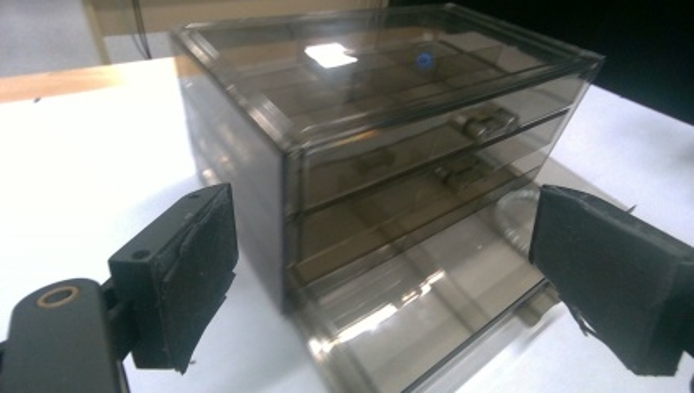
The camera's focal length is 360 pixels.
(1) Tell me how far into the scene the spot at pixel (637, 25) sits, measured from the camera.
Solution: 61.4 cm
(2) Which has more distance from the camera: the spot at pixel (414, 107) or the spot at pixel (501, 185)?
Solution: the spot at pixel (501, 185)
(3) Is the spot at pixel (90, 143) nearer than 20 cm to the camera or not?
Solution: no
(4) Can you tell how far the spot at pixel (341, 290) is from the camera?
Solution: 19.4 cm
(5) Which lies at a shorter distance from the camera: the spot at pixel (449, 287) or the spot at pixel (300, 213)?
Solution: the spot at pixel (300, 213)
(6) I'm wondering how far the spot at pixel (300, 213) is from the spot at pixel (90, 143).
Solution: 22.6 cm
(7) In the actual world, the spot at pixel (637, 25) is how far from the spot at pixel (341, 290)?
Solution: 74.6 cm
